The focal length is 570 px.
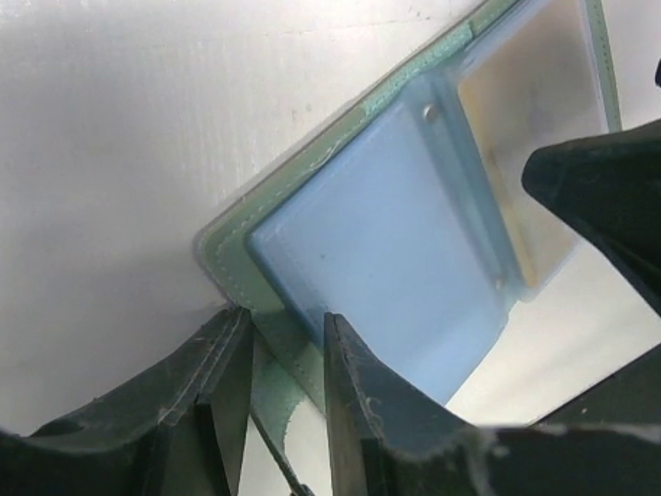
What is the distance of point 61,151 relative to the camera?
11.5 cm

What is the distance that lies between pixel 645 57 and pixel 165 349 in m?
0.211

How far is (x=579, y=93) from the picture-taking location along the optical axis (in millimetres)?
197

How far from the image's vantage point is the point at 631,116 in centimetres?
23.1

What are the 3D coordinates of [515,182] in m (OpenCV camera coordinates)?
(0.060, -0.021, 0.186)

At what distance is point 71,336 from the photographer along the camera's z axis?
0.125 metres

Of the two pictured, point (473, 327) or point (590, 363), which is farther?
point (590, 363)

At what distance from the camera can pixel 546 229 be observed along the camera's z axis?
0.201m

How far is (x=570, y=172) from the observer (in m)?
0.143

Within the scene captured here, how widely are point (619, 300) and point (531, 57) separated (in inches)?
5.46

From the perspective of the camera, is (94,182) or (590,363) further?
(590,363)

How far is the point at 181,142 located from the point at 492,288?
121 millimetres

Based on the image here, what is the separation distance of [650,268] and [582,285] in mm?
110

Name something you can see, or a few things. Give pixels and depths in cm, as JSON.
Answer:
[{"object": "gold-tan credit card", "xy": [538, 120], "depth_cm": 18.7}]

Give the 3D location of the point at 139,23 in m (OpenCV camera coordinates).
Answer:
(-0.040, -0.047, 0.118)

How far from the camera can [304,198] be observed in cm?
14.9

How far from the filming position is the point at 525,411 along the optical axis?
0.245 meters

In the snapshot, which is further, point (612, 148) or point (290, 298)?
point (290, 298)
